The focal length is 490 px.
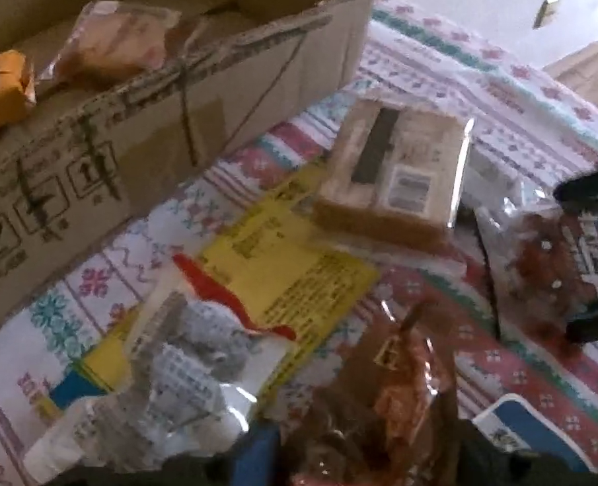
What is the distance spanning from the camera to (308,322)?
182 mm

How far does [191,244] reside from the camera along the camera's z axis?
0.217 meters

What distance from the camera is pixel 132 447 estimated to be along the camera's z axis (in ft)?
0.453

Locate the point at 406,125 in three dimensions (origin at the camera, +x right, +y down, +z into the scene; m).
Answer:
(0.048, -0.055, 0.220)

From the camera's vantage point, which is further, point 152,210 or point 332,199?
point 152,210

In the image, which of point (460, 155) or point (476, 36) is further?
point (476, 36)

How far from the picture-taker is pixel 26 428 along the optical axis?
16.2 cm

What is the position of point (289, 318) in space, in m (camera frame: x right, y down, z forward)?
(-0.004, 0.028, 0.182)

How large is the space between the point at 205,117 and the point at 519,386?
0.576ft

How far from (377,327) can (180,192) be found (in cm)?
12.8

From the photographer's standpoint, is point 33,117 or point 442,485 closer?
point 442,485

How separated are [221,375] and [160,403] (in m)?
0.023

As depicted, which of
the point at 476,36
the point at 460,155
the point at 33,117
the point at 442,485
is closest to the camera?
the point at 442,485

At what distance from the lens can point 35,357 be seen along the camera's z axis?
0.595 feet

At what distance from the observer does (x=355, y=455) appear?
0.135 meters

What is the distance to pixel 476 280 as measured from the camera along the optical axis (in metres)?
0.208

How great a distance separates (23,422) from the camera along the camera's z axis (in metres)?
0.164

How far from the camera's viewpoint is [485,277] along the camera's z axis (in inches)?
8.24

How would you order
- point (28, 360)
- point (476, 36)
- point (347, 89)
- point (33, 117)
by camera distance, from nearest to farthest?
point (28, 360) → point (33, 117) → point (347, 89) → point (476, 36)

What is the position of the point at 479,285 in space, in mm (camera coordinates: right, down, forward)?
(79, 18, 207)

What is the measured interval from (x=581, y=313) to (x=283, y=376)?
0.421ft

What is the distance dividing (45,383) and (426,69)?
0.294 metres

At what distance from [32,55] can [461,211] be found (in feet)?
1.054
